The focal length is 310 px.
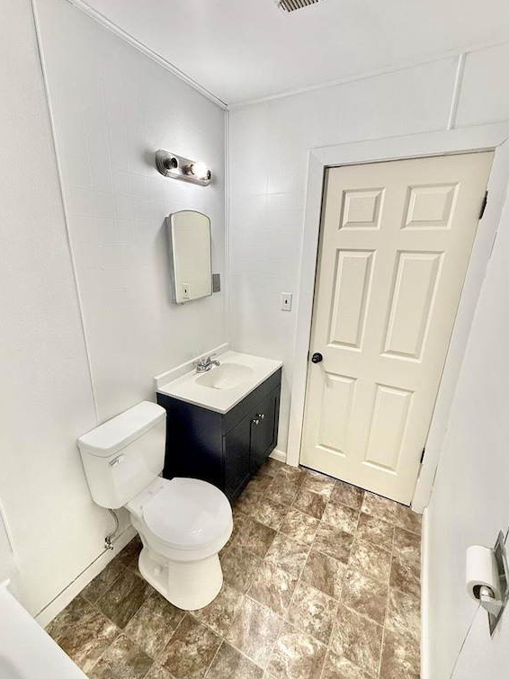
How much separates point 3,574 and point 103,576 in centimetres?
50

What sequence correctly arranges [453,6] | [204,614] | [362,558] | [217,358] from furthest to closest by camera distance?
1. [217,358]
2. [362,558]
3. [204,614]
4. [453,6]

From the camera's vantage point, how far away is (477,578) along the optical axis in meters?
0.61

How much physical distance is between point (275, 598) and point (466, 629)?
2.79 ft

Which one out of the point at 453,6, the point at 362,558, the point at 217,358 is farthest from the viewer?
the point at 217,358

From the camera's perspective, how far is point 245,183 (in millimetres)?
1886

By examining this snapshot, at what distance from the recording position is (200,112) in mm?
1653

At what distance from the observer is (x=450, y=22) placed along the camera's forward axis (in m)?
1.16

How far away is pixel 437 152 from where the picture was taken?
1419mm

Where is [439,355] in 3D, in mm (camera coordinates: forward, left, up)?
(1632, -940, -84)

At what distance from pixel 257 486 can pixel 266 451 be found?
0.22 meters

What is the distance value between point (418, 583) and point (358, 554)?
0.27 m

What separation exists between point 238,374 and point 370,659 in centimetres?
141

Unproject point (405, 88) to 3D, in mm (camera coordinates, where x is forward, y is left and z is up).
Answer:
(1426, -663, 1110)

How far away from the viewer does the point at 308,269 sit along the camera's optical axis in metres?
1.82

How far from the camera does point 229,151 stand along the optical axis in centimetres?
188

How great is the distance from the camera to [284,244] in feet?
6.10

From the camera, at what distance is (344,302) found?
70.3 inches

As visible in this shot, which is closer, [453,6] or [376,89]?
[453,6]

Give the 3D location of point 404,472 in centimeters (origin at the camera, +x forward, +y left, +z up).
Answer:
(188, -89, -79)

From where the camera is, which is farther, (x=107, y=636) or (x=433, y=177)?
(x=433, y=177)

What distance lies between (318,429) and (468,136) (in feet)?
5.52

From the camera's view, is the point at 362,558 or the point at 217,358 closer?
the point at 362,558
